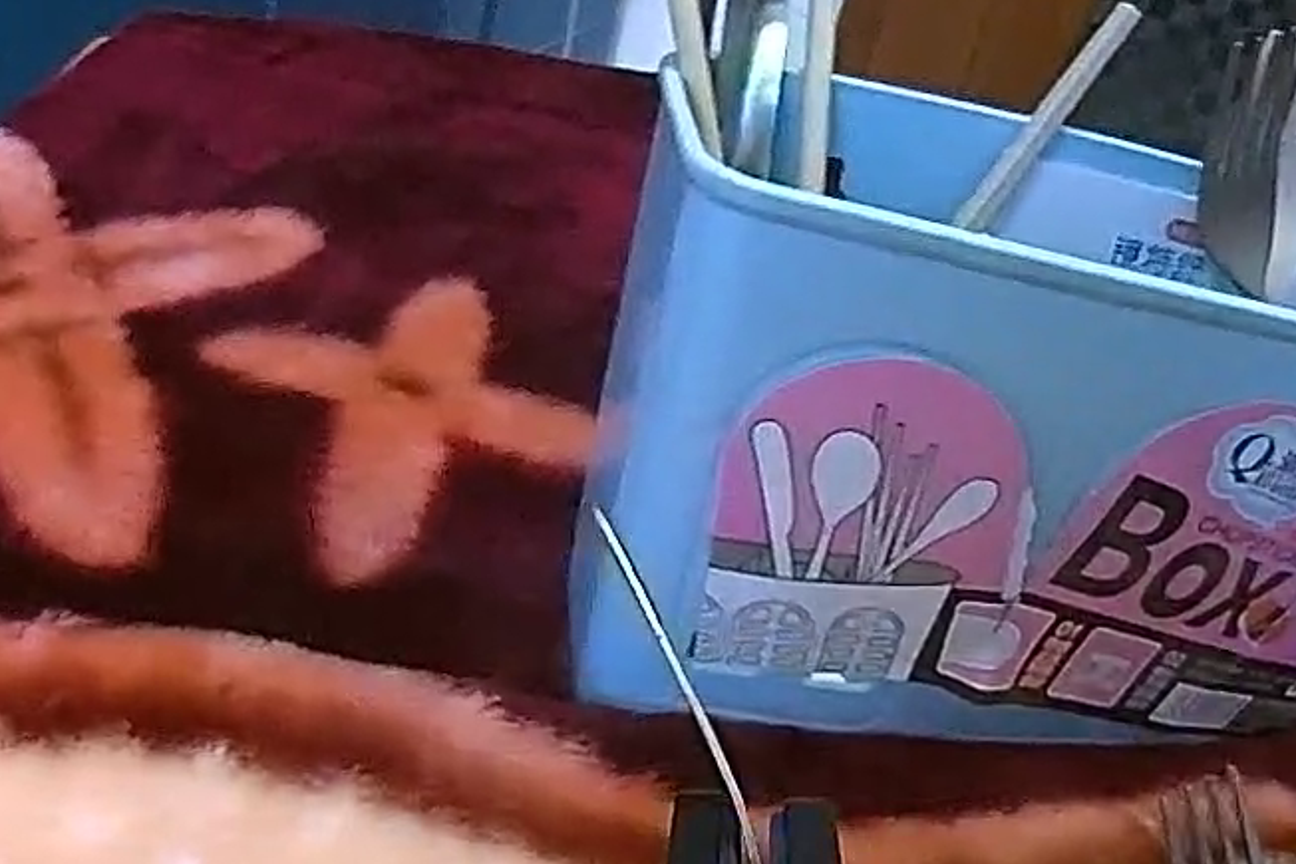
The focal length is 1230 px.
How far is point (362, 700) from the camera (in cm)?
20.7
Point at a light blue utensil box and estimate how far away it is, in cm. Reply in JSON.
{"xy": [907, 473], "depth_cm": 19.7}
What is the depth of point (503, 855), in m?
0.190
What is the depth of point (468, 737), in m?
0.207
